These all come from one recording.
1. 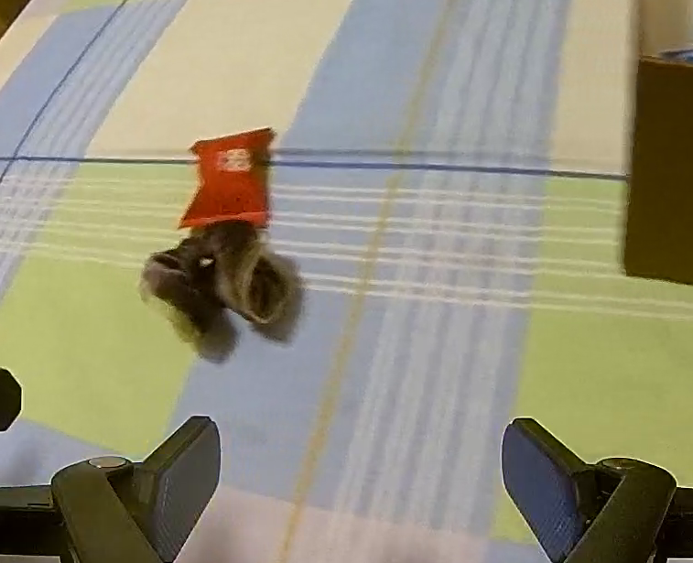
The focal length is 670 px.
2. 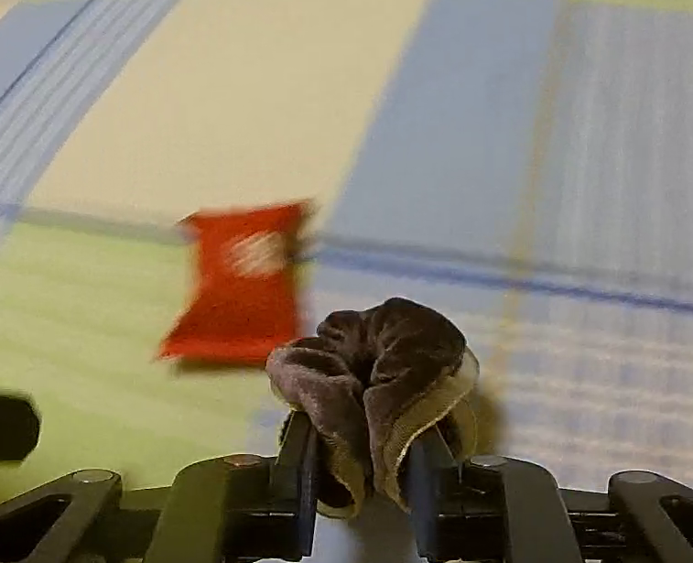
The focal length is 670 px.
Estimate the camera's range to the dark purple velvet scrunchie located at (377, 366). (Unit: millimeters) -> 139 millimeters.
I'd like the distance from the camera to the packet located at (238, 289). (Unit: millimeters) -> 220 millimeters.
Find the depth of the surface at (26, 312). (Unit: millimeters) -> 250 millimeters.
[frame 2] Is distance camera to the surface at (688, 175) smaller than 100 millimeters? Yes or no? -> No.
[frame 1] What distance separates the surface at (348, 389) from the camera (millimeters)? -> 285 millimeters.
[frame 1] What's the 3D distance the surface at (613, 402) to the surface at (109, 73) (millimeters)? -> 407 millimeters.
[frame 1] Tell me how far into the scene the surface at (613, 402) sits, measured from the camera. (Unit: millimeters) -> 250 millimeters.
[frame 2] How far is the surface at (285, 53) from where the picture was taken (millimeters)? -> 317 millimeters.
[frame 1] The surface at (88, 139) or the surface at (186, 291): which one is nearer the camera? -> The surface at (186, 291).
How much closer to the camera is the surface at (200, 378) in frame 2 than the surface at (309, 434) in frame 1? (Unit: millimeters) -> 56 millimeters.
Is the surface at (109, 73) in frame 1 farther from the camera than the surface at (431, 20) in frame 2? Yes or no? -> Yes.
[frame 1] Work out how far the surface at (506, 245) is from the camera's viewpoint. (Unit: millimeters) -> 303 millimeters.
